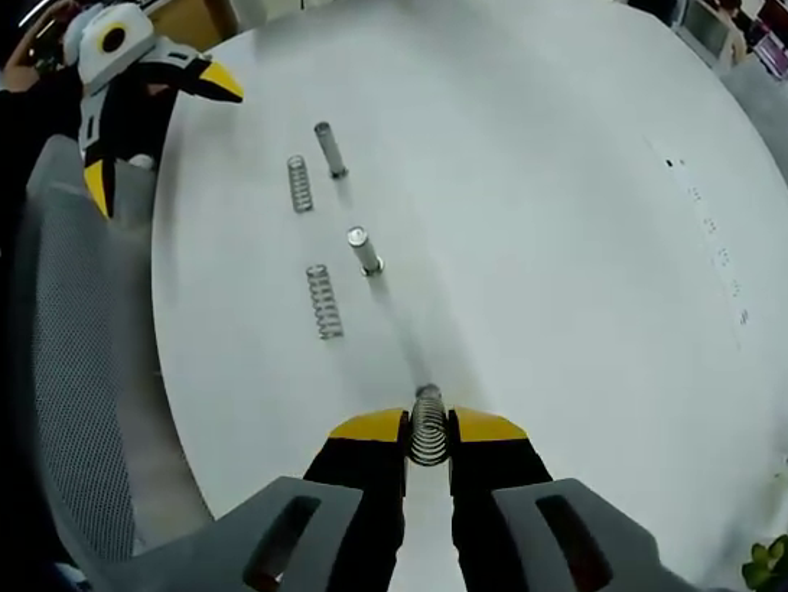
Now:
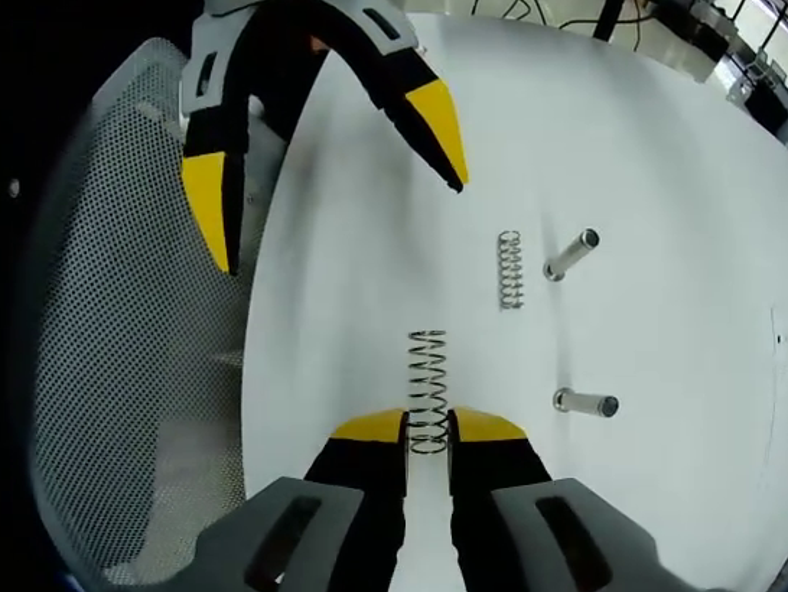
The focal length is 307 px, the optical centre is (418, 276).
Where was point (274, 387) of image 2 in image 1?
[175, 338]
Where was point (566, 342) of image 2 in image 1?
[366, 221]
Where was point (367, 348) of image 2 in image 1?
[221, 281]
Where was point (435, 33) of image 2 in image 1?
[255, 44]
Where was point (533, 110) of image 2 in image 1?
[327, 68]
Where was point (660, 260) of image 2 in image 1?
[461, 129]
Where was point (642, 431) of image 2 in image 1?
[489, 278]
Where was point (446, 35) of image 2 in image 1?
[259, 42]
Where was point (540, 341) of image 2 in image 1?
[341, 227]
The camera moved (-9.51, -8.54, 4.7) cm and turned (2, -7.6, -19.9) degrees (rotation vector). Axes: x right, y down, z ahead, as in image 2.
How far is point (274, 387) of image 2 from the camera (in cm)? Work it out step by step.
Match in image 1: (175, 338)
Lens distortion: too large to triangulate
Depth ≈ 18.4 cm
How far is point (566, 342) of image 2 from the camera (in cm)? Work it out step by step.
Match in image 1: (366, 221)
Lens distortion: too large to triangulate
Depth ≈ 18.9 cm
